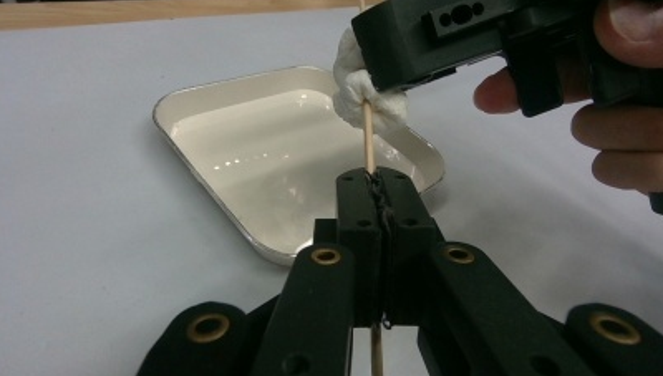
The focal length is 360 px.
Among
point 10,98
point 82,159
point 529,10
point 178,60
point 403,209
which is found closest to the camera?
point 403,209

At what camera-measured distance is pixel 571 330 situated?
2.18 inches

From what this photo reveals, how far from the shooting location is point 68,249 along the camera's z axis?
166 millimetres

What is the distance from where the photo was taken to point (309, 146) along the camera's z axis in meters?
0.253

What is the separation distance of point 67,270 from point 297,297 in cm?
15.0

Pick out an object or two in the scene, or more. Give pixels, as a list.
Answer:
- thin wooden skewer (367, 138)

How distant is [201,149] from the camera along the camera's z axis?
228mm

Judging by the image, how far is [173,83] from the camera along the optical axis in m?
0.273

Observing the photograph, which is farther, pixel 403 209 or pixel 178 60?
pixel 178 60

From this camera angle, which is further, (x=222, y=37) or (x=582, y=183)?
(x=222, y=37)

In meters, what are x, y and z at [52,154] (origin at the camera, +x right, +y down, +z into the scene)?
(-0.156, -0.019, 0.202)

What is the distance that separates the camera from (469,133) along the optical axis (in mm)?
318

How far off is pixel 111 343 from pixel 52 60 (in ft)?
0.740

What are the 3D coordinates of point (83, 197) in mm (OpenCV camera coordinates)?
(-128, 5, 186)

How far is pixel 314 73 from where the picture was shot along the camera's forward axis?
0.300 meters

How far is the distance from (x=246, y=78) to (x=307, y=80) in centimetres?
5.6

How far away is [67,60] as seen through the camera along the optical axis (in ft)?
0.869

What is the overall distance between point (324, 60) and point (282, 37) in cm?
5.4
